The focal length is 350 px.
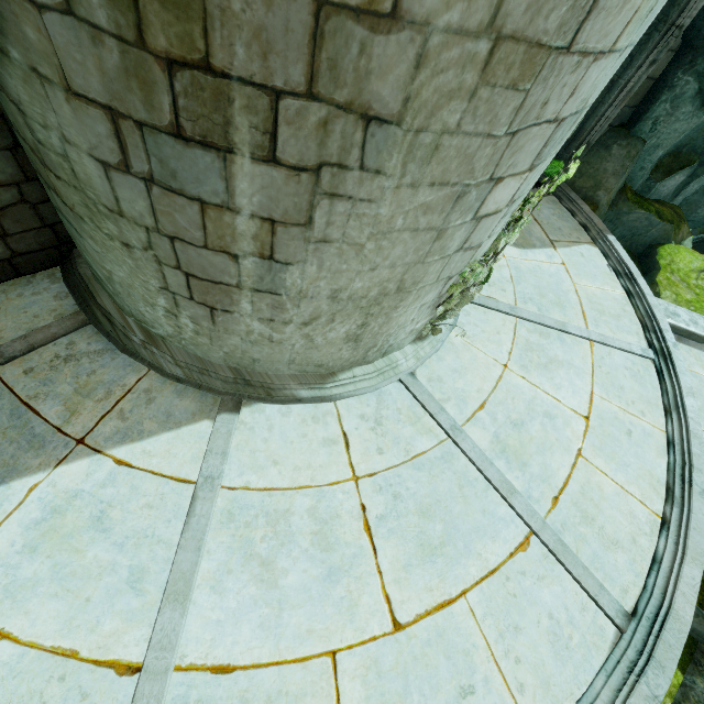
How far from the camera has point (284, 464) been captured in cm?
396

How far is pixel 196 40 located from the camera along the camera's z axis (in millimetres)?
1615

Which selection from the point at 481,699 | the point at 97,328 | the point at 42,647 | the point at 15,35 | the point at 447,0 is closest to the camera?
the point at 447,0

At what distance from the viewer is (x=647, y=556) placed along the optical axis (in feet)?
14.4

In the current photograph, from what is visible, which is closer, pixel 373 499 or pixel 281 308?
pixel 281 308

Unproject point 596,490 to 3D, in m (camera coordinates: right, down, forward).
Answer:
(3.28, 1.85, 4.72)

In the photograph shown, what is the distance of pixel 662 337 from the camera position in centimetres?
653

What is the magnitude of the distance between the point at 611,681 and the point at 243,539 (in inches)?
156

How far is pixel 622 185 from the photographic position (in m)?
8.88

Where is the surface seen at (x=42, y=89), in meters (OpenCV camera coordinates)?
(-1.84, -1.56, 2.10)

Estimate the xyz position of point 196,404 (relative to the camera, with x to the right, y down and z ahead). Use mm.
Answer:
(-1802, 605, 4074)

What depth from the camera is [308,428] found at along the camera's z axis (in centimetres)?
423

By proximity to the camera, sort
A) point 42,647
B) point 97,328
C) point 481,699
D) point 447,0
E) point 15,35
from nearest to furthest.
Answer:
1. point 447,0
2. point 15,35
3. point 42,647
4. point 481,699
5. point 97,328

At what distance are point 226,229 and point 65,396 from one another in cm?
288

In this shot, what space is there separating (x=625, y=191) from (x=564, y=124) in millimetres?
8558

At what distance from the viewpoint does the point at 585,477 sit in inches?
188

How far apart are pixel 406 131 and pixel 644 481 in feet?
18.8

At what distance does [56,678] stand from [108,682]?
38 cm

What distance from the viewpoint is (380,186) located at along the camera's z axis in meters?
2.27

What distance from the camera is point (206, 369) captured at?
414cm

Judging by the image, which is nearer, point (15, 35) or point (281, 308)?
point (15, 35)

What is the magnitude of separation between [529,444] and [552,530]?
106 cm

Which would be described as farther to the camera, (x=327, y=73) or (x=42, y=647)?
(x=42, y=647)
